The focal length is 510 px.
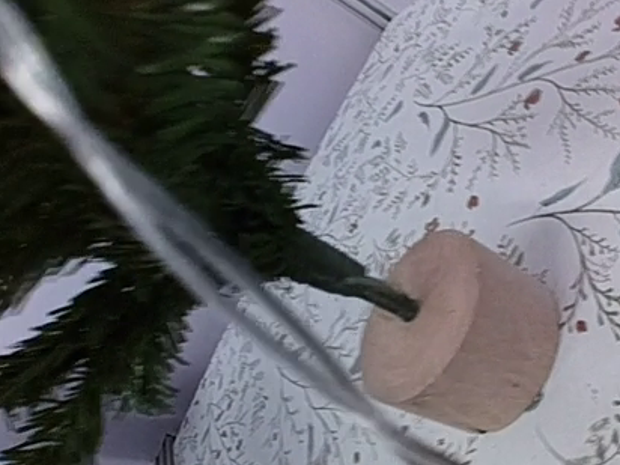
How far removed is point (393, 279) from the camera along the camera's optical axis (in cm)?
22.6

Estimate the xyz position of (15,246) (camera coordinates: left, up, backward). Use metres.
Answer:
(0.071, -0.002, -0.111)

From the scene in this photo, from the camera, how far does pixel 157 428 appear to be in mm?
743

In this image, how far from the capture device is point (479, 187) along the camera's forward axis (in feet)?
0.962

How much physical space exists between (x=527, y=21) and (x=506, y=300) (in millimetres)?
258

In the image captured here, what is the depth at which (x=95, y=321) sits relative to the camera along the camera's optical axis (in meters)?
0.149

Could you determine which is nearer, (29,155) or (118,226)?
(29,155)

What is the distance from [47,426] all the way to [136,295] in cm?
5.3

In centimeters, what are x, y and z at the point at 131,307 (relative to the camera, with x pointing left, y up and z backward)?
(5.7, -2.3, -15.6)

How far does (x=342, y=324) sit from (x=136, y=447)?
545 millimetres

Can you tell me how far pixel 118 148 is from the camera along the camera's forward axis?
0.123 metres

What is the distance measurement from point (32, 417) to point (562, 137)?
26.5 centimetres

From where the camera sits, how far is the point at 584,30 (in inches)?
10.37

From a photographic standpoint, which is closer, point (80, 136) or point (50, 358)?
point (80, 136)

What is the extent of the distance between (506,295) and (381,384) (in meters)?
0.061

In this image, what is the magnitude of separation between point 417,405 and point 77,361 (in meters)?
0.122

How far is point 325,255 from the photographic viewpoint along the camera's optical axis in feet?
0.601

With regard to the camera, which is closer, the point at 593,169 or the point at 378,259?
the point at 593,169

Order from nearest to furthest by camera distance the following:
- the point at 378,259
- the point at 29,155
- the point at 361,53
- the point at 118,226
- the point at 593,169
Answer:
the point at 29,155, the point at 118,226, the point at 593,169, the point at 378,259, the point at 361,53

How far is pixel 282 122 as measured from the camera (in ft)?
2.467

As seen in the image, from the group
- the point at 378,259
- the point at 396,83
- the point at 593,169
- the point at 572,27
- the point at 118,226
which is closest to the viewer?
the point at 118,226

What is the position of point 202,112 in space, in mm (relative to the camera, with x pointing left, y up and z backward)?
(29, 32, -135)

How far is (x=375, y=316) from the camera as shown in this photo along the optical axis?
225 millimetres
